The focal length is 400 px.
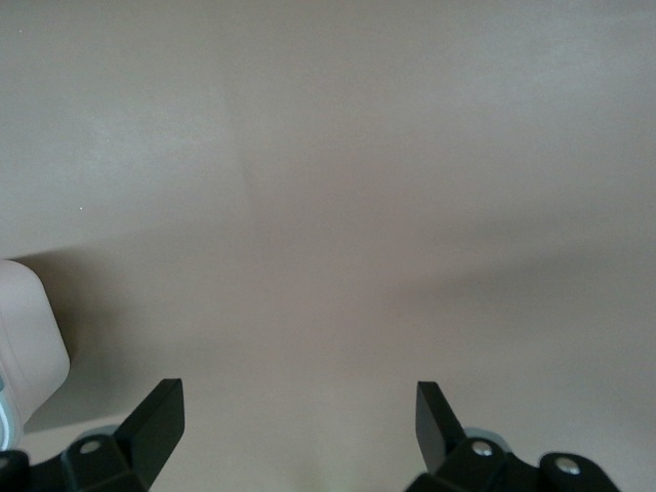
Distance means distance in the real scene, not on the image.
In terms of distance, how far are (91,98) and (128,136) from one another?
62 millimetres

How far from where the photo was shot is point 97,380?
1.896ft

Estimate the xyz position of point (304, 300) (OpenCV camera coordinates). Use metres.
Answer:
(-0.036, 0.074, 0.551)

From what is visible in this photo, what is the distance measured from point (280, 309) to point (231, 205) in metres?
0.157

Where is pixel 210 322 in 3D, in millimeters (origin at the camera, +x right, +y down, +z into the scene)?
(-169, 105, 558)

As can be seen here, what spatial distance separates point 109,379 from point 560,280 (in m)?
0.661

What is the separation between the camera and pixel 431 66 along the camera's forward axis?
0.487 m

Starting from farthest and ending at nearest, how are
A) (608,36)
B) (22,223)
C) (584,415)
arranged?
(584,415), (22,223), (608,36)

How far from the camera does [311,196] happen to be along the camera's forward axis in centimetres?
52.0

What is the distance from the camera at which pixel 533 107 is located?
49.7 cm

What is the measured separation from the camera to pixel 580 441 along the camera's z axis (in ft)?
1.967

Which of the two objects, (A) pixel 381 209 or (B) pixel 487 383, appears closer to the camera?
(A) pixel 381 209

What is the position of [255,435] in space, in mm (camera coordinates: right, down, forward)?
(-113, 284, 597)

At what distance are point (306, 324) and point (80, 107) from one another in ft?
1.334

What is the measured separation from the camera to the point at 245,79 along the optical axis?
0.489m

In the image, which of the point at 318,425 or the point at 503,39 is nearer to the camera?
the point at 503,39

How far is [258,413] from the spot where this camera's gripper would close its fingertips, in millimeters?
475

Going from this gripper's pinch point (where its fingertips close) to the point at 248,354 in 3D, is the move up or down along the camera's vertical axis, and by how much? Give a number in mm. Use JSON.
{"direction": "down", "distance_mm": 93}

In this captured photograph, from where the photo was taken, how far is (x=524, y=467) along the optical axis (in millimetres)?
104

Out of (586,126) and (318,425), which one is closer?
(586,126)

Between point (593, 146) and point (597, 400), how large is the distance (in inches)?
14.60

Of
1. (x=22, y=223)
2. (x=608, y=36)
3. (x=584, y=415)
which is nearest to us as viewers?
(x=608, y=36)

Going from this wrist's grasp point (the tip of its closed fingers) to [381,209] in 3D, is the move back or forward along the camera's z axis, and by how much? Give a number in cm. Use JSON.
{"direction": "forward", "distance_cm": 36.0}

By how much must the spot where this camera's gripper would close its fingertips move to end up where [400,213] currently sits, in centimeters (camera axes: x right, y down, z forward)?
(10.3, -10.4, 36.1)

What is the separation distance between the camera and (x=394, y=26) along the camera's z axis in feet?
1.565

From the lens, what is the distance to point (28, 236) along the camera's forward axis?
53.1 cm

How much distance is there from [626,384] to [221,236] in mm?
623
